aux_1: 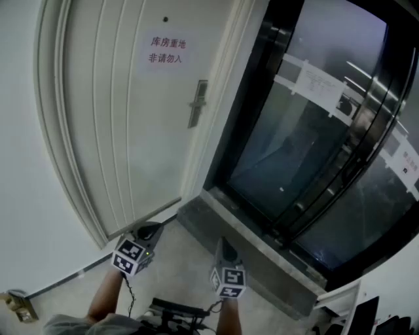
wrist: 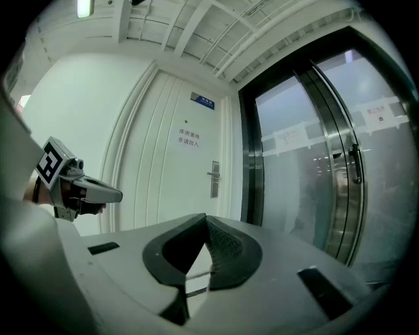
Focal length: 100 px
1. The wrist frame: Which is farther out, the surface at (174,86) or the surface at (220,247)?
surface at (174,86)
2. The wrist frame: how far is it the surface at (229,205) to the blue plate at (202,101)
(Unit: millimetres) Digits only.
1076
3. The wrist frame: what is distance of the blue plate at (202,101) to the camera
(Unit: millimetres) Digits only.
909
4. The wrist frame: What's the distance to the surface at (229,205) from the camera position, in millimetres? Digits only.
895
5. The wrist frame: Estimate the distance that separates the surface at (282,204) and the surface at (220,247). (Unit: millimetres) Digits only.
1013
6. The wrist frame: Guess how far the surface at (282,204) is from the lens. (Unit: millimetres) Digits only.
772
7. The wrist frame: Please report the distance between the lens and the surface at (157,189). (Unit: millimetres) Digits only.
636
